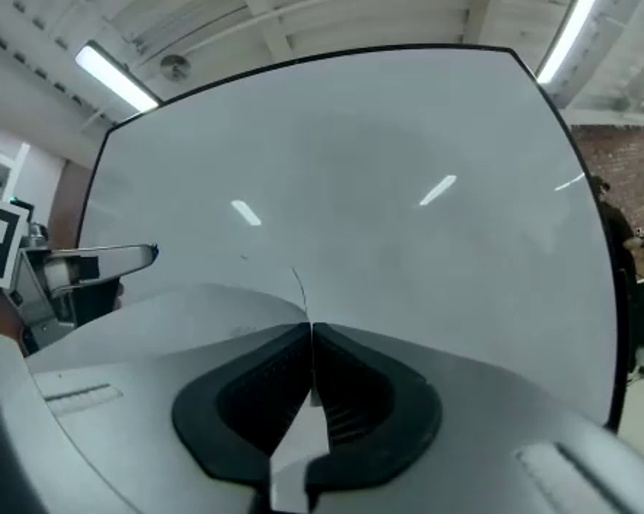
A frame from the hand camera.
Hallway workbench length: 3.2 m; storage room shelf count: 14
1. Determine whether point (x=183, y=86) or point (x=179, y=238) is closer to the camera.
point (x=179, y=238)
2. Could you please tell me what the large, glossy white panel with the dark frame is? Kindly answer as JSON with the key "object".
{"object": "whiteboard"}
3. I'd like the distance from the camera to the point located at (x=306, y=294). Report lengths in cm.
32.4 cm
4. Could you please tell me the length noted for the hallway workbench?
It is 3.2 m.
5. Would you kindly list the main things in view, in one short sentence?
A whiteboard, a black-fingered gripper, ceiling lights, a brick wall and some equipment on the left are in view.
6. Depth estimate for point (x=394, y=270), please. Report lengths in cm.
31.3 cm
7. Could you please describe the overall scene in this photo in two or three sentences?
A gripper with black, ridged fingers points toward a large, glossy white board with a dark frame, which has a thin dark line on it. Bright ceiling lights reflect off the board, and the room has a pale ceiling with exposed beams. Some equipment is visible at the left edge, and there is brick wall at the right.
